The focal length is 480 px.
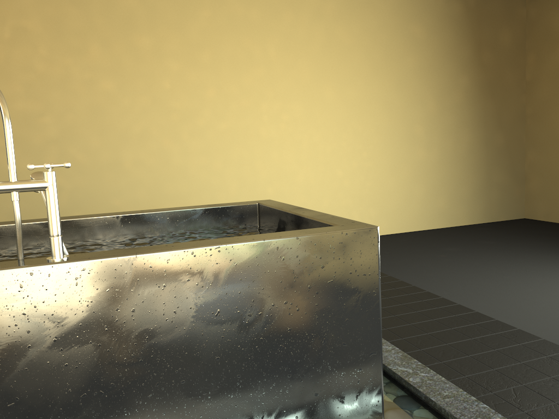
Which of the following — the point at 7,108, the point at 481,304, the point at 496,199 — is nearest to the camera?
the point at 7,108

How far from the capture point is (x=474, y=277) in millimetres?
3563

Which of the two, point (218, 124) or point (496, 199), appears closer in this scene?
point (218, 124)

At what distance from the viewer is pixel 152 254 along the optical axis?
1.28m

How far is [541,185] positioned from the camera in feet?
19.2

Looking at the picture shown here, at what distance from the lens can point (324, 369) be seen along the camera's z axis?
149 cm

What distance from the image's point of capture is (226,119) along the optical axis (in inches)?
186

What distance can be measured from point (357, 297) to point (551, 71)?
532 centimetres

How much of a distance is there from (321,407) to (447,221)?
4629 millimetres

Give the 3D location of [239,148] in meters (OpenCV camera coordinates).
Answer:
(-0.39, -0.53, 4.79)

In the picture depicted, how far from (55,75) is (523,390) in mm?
4119

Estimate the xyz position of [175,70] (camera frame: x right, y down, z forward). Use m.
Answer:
(-0.97, -1.23, 4.52)

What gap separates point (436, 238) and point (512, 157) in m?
1.75

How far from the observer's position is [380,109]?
17.4 ft

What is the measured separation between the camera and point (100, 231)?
2.15 meters

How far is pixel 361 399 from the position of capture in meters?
1.54

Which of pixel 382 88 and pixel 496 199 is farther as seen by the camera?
pixel 496 199

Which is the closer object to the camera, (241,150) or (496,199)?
(241,150)

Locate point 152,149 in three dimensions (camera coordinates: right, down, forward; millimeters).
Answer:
(-1187, -488, 4509)

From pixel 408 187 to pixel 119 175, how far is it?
3.11 meters

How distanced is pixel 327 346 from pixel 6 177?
145 inches

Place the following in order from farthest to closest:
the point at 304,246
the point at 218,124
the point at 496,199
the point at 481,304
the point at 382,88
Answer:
the point at 496,199 → the point at 382,88 → the point at 218,124 → the point at 481,304 → the point at 304,246

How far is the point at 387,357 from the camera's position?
211 cm
